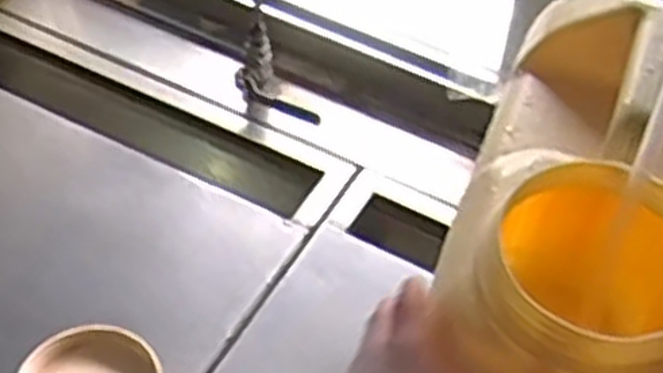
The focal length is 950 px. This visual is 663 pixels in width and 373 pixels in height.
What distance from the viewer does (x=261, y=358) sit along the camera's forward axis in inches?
36.23

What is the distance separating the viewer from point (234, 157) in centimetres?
114.7

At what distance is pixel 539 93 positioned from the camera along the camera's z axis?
0.630m

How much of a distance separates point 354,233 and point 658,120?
581 mm

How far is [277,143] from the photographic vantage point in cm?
115.7

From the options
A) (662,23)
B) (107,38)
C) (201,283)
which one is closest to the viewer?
(662,23)

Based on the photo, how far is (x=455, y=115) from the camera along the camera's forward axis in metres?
1.141

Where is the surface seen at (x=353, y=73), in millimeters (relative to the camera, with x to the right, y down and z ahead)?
(27, -135, 1154)

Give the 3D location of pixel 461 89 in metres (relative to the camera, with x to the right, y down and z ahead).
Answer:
(0.154, -0.114, 1.123)

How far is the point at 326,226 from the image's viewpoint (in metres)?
1.034

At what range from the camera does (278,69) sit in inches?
46.53

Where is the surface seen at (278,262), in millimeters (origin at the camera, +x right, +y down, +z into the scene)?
(-55, 80, 1002)

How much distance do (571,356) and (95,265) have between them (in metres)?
0.661

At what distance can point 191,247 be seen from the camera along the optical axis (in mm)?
1020

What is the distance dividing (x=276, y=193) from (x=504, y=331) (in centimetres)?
69.4

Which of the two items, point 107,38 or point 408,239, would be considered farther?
point 107,38

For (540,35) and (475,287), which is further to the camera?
(540,35)

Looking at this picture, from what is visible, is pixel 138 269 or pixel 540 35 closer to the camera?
pixel 540 35

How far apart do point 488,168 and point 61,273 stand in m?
0.561

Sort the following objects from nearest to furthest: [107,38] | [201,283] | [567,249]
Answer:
[567,249]
[201,283]
[107,38]

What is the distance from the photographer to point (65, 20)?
4.360ft

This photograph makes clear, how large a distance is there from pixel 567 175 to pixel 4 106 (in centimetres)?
80.8

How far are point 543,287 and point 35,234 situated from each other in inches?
20.83
